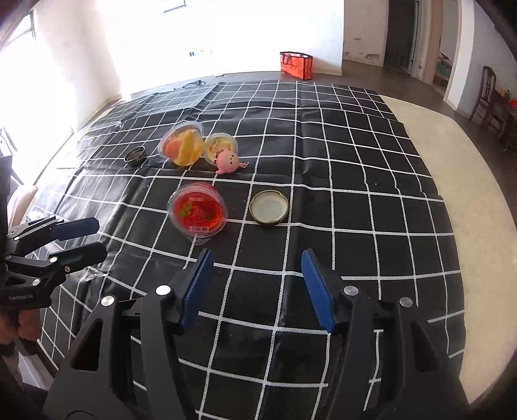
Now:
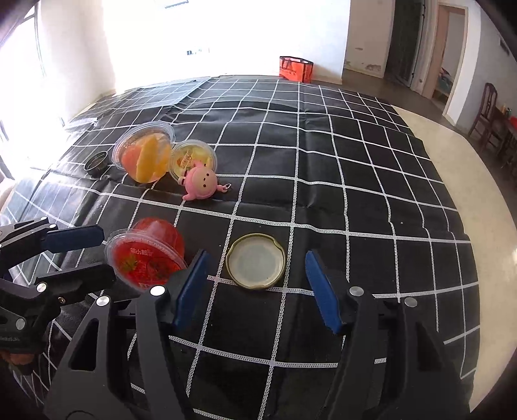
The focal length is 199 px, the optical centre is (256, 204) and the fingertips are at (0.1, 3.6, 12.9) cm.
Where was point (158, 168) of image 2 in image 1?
[194, 154]
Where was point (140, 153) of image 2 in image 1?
[181, 143]
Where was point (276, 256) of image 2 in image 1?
[282, 202]
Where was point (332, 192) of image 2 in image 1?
[321, 164]
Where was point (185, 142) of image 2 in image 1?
[214, 135]
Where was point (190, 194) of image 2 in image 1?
[221, 169]
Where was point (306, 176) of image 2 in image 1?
[302, 154]
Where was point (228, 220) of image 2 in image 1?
[249, 185]
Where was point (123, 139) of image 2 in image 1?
[167, 134]
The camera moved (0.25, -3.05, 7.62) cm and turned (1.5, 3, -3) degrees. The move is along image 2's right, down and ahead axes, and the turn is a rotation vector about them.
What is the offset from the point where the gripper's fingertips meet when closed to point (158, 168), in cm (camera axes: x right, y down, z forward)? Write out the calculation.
In image 1: (194, 154)
Lens distortion: too large to triangulate
Estimated depth ≈ 17.4 cm
Right of the camera ≈ -9.5 cm
Down from the camera ≈ -3.5 cm
From the fingertips = (right, down, depth) − fingertips = (-9.5, -3.5, 17.4) − (0.1, 3.6, 12.9) = (-9.6, -7.1, 4.5) cm
Is that point where the fingertips would close? no
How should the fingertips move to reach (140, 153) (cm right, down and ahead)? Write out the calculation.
In image 1: (181, 143)
Lens distortion: too large to triangulate
Estimated depth ≈ 15.9 cm
Right of the camera ≈ -10.9 cm
Down from the camera ≈ -4.8 cm
From the fingertips = (right, down, depth) − fingertips = (-10.9, -4.8, 15.9) − (0.1, 3.6, 12.9) = (-11.0, -8.4, 3.0) cm
Is that point where the fingertips would close? no
